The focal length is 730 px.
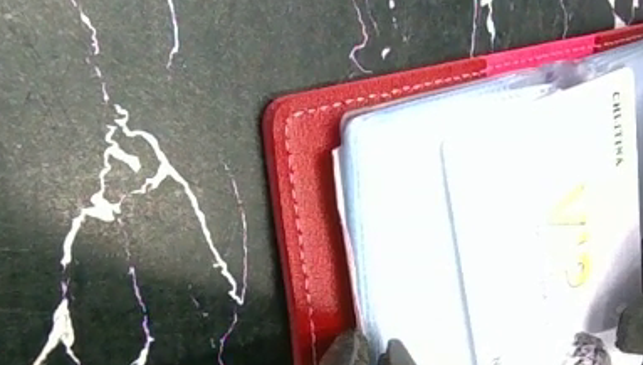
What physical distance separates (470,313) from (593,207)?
0.042 meters

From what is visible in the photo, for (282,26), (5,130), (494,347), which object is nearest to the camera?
(5,130)

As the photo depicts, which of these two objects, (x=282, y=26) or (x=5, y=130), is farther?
(x=282, y=26)

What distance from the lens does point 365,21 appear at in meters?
0.142

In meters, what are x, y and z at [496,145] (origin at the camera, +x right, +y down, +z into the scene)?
(0.037, -0.008, 0.154)

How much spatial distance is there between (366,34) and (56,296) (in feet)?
0.241

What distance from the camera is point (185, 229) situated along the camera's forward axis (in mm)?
124

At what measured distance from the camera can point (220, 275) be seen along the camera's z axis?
0.130 meters

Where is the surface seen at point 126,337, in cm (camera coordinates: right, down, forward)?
(-3.2, 2.6, 12.0)

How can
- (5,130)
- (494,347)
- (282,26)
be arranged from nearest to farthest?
(5,130), (282,26), (494,347)

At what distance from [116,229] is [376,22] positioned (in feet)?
0.208

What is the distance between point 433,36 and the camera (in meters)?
0.154

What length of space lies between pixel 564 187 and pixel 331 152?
2.44 inches

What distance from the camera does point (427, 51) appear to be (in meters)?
0.154

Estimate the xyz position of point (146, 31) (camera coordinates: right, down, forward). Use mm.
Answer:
(-26, -22, 115)

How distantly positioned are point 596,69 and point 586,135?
0.020m

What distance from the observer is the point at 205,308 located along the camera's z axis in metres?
0.129

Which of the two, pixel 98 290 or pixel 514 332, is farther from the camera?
pixel 514 332

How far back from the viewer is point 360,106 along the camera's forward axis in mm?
140

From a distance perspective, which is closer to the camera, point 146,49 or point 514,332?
point 146,49

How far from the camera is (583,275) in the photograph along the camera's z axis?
0.570 ft

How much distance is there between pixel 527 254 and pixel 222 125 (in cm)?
7.9

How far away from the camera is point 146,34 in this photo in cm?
11.5
